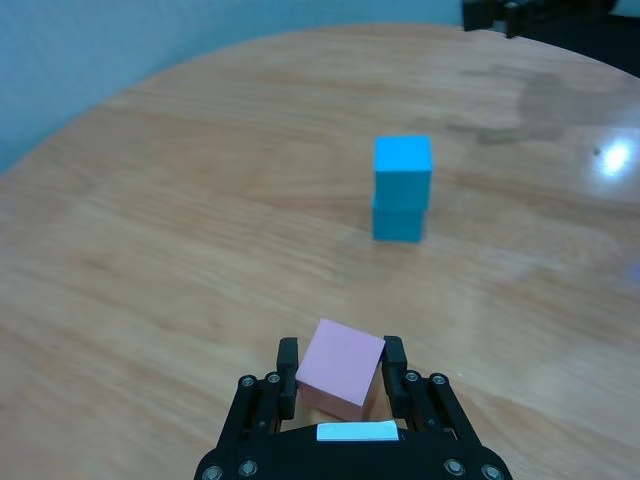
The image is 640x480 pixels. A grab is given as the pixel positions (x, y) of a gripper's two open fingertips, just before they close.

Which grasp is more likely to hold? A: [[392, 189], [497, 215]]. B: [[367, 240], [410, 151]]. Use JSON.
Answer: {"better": "B", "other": "finger_hits_object"}

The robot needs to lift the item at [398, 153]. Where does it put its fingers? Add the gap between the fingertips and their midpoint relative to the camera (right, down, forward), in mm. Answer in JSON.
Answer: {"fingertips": [[357, 193], [446, 193]], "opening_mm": 52, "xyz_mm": [51, -30, 234]}

